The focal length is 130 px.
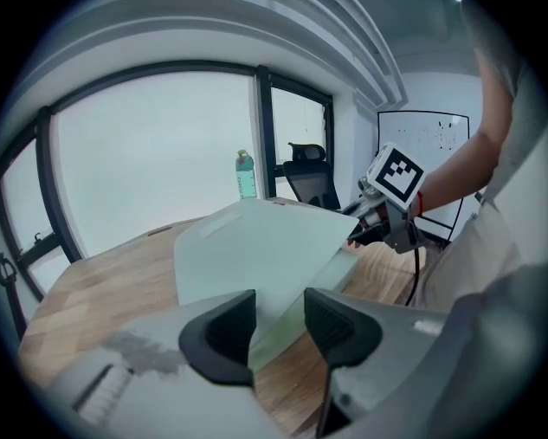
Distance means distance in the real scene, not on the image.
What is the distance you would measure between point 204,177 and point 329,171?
0.982 meters

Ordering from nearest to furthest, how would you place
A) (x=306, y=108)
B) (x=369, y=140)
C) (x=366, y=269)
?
(x=366, y=269), (x=306, y=108), (x=369, y=140)

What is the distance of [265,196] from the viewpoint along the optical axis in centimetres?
109.5

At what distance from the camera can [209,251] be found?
168 millimetres

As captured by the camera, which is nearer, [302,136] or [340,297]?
[340,297]

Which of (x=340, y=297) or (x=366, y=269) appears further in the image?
(x=366, y=269)

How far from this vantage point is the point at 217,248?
0.169m

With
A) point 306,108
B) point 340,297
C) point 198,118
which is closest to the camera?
point 340,297

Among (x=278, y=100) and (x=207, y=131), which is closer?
(x=207, y=131)

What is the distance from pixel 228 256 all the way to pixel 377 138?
2.182 metres

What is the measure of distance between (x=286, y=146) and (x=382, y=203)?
1.134 meters

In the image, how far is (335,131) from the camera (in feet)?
4.052

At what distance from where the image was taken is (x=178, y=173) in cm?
72.0

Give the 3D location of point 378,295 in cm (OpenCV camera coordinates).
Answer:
(18.3, 13.3, 17.0)

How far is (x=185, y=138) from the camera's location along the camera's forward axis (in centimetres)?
67.0

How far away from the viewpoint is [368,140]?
47.98 inches

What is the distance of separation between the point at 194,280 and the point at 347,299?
0.538ft

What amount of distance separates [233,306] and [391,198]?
20.1 cm

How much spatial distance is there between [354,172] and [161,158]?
67.10 inches

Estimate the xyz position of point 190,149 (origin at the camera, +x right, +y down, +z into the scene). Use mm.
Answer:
(-549, -462, 711)

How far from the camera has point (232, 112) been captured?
0.769m

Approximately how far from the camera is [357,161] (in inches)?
47.91

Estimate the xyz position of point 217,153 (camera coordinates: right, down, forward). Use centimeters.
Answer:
(-39.4, -46.3, 81.9)
